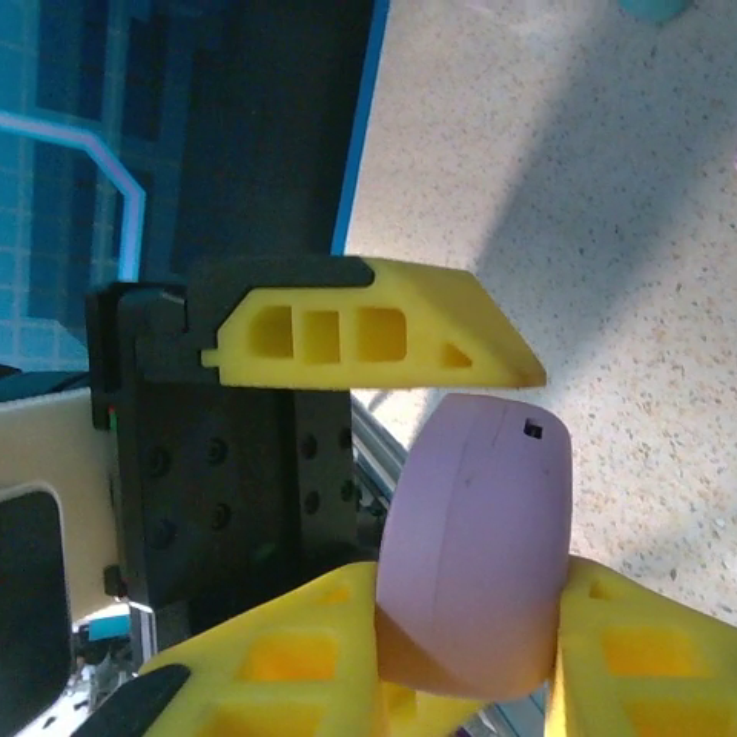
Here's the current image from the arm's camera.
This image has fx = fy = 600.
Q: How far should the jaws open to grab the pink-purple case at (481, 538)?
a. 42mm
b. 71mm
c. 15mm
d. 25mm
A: d. 25mm
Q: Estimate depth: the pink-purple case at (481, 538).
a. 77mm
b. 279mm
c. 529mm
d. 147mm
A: a. 77mm
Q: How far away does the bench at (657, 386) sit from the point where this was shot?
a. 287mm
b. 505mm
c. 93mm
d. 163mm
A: a. 287mm
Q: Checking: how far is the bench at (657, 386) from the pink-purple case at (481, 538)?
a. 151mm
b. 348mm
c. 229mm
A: c. 229mm
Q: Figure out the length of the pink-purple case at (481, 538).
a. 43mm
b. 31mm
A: a. 43mm
